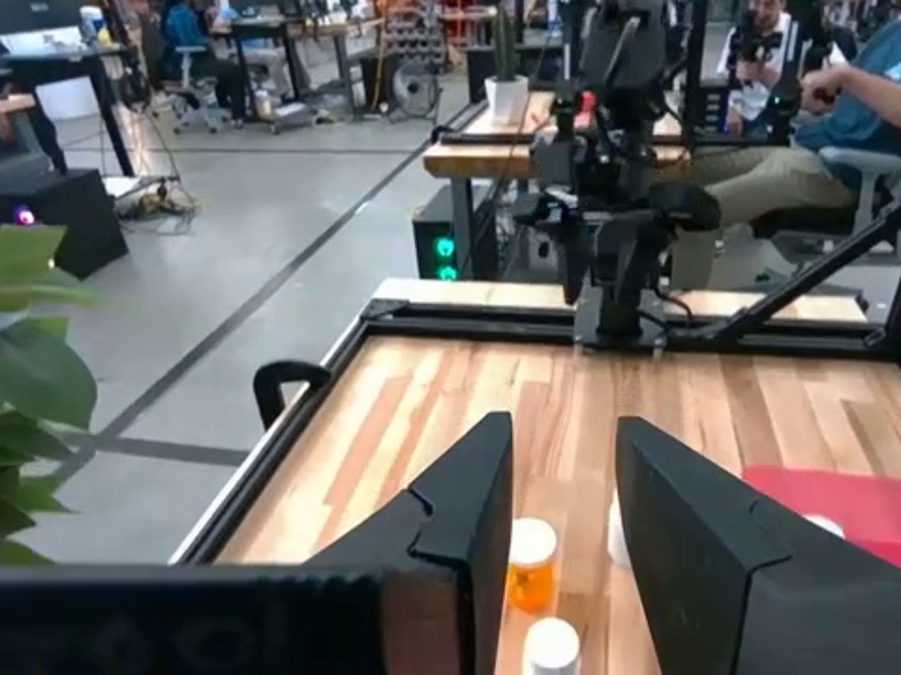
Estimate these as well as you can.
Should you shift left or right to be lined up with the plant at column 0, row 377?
left

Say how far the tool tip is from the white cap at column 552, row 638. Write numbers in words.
thirty-five centimetres

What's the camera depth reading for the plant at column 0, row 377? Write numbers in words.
seventeen centimetres

